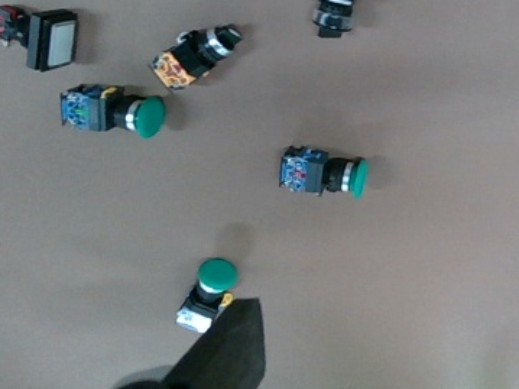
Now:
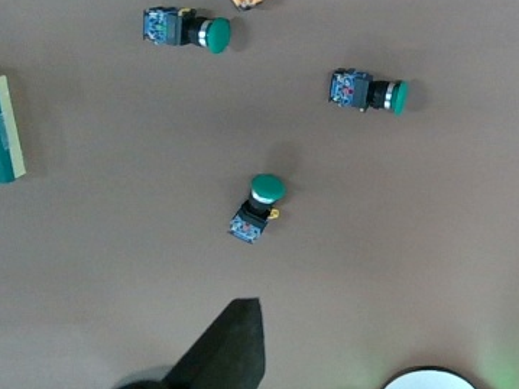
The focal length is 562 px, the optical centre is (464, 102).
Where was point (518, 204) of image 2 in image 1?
[494, 281]
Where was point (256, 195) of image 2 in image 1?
[204, 286]
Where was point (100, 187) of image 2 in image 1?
[29, 276]
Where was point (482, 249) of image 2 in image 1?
[456, 327]
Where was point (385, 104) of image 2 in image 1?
[342, 187]
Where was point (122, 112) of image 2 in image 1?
[47, 197]
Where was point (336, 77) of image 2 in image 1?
[286, 160]
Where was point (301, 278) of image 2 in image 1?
hidden
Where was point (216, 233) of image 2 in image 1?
[161, 324]
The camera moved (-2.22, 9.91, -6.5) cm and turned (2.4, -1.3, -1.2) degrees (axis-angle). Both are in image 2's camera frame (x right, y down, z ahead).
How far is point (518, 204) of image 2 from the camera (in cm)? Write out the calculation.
In image 1: (494, 281)
Lens distortion: small
Corrected for the turn = (494, 281) rotated by (-2.4, 1.3, 1.2) degrees = (503, 308)
Disparity in y = 308 - 204 = 104 px
Pixels from centre = 308 - 102 = 206 px
Depth = (focal length * move down - pixels from centre * move ahead) / disparity = (562 * 9.91 - 206 * (-6.5)) / 104 = (5569.42 - (-1339)) / 104 = 6908.42 / 104 = 66.4 cm
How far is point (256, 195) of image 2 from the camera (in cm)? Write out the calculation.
In image 1: (204, 286)
Lens distortion: small
Corrected for the turn = (204, 286) rotated by (-2.4, 1.3, 1.2) degrees = (212, 305)
Disparity in y = 305 - 195 = 110 px
Pixels from centre = 305 - 102 = 203 px
Depth = (focal length * move down - pixels from centre * move ahead) / disparity = (562 * 9.91 - 203 * (-6.5)) / 110 = (5569.42 - (-1319.5)) / 110 = 6888.92 / 110 = 62.6 cm
